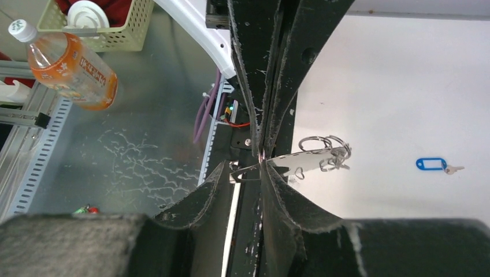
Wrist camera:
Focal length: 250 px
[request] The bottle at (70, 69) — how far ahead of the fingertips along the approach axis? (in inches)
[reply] 11.0 in.
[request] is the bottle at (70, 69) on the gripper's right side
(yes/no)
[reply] No.
